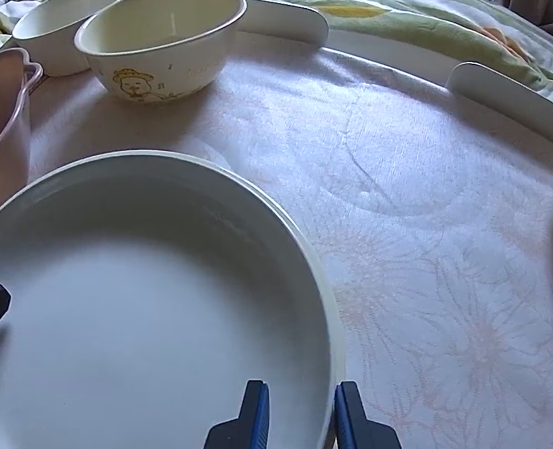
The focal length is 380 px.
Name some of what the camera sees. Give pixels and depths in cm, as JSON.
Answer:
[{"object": "white plate", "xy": [138, 310], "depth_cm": 14.6}, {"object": "round table", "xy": [451, 224], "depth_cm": 20.1}]

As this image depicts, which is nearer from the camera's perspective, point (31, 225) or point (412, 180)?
point (31, 225)

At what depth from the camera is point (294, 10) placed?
270 mm

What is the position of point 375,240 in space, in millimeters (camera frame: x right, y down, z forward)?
(52, 8, 192)

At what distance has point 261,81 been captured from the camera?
0.261 m

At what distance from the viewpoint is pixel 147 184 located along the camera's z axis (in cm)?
15.7

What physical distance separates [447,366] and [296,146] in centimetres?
15.0

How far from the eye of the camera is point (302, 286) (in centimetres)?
13.0

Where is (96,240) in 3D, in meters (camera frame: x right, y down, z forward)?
(-0.082, 0.004, 0.158)

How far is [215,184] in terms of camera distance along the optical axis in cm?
15.0

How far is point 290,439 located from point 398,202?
0.144 meters

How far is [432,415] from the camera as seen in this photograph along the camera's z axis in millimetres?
143

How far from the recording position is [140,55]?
18.8cm

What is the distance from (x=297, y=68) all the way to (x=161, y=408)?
245 mm

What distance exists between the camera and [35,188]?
149 mm

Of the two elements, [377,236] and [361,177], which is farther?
[361,177]

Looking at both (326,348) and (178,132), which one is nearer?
(326,348)

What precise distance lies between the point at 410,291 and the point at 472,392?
60 millimetres
